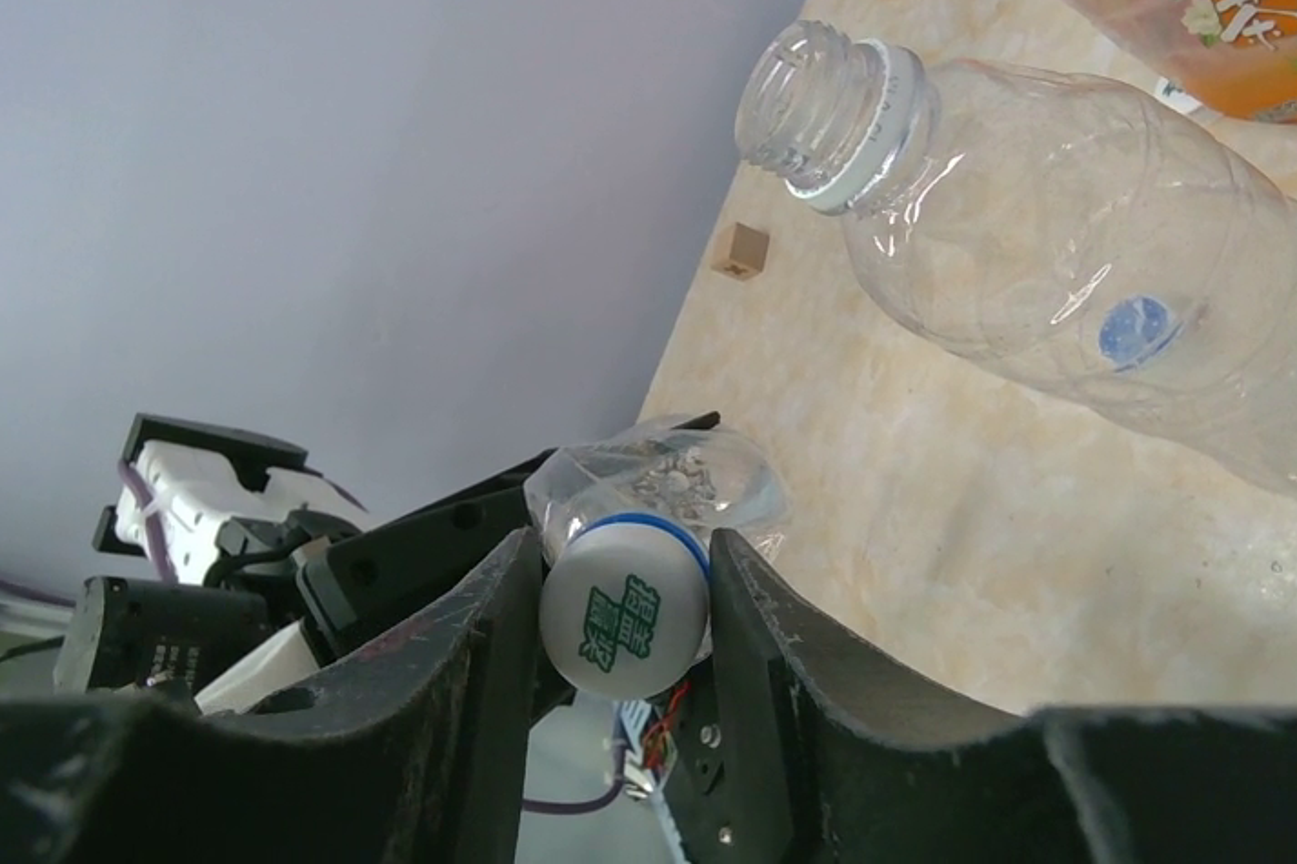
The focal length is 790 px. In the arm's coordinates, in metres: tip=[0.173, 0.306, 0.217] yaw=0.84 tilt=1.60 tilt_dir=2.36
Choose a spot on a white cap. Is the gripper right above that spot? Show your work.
White cap: pixel (623, 592)
Spot straight below the gripper: (1269, 740)
Error right in the picture ≈ 0.005 m, after correcting for the viewing angle (in raw pixels, the point is left of the landing spot)
Error up in the picture ≈ -0.014 m, after correcting for the viewing angle (in raw pixels, the point is above the landing spot)
Picture right, in the arm's axes = (cos(yaw), sin(yaw)) = (cos(0.84), sin(0.84)) = (0.667, 0.745)
Picture up, in the arm's axes = (-sin(yaw), cos(yaw)) = (-0.745, 0.667)
Move = error right · picture right + error up · picture up = 0.005 · (0.667, 0.745) + (-0.014) · (-0.745, 0.667) = (0.014, -0.006) m
Target = tip + move = (0.173, 0.306) + (0.014, -0.006) = (0.187, 0.300) m
Length of the move = √(0.014² + (-0.006)²) = 0.015 m
Lined up (within 0.02 m)? 0.015 < 0.02, so yes
